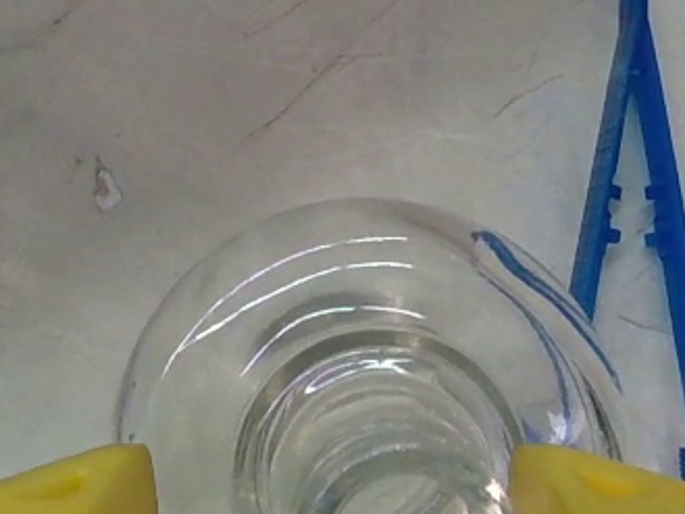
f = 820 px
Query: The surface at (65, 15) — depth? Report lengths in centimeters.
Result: about 16.9 centimeters
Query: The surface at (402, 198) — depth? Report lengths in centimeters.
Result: about 17.2 centimeters
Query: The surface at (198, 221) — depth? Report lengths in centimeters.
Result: about 16.9 centimeters
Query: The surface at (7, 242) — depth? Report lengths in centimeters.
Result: about 16.6 centimeters
